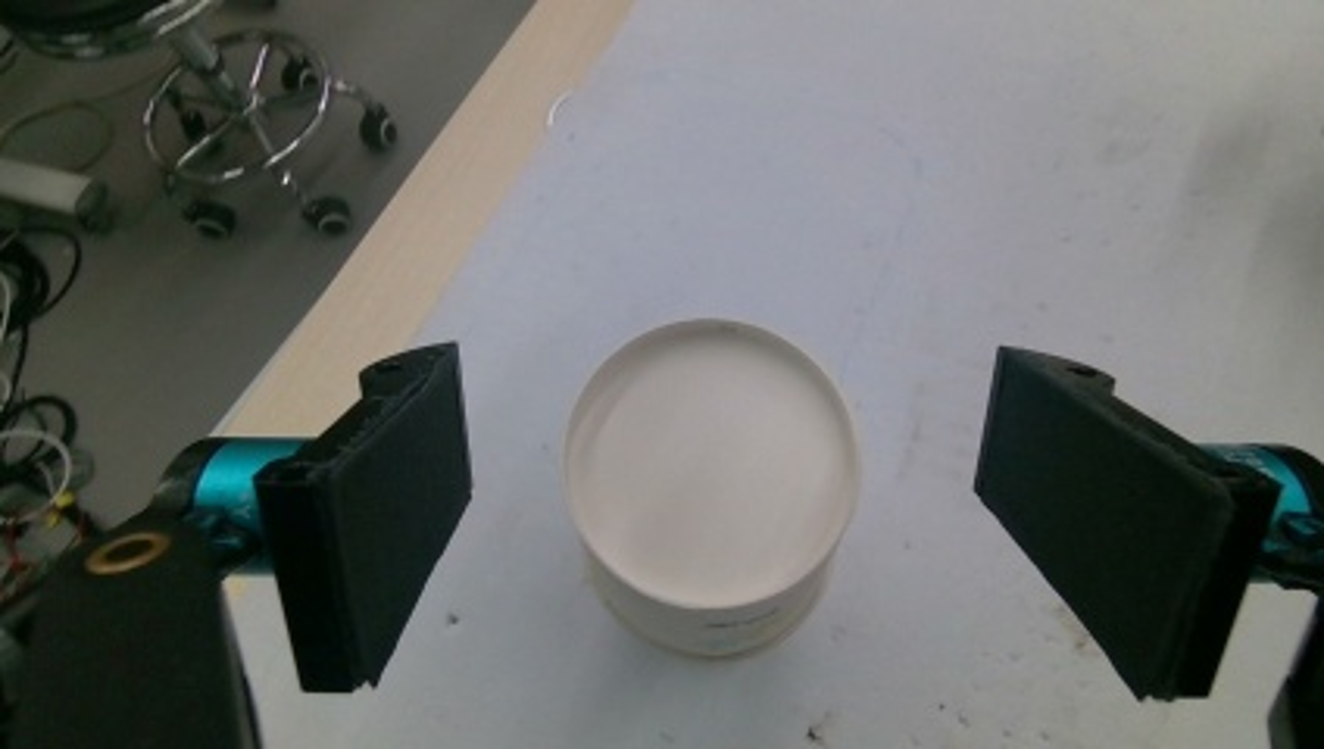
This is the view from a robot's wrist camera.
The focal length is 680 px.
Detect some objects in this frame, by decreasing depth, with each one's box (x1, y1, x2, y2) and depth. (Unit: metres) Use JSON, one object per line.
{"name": "black wheeled stool", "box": [0, 0, 397, 237], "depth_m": 1.130}
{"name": "white round container", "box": [565, 321, 862, 655], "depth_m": 0.126}

